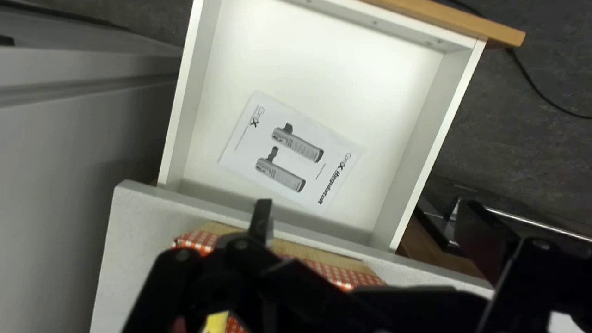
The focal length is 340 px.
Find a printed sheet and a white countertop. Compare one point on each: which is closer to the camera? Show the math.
Printed sheet: pixel (291, 153), depth ≈ 60.3 cm
White countertop: pixel (134, 222), depth ≈ 46.4 cm
Comparison: 46.4 < 60.3
Closer to the camera: white countertop
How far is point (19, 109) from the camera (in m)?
0.35
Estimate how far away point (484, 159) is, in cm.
138.6
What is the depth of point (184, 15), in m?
1.24
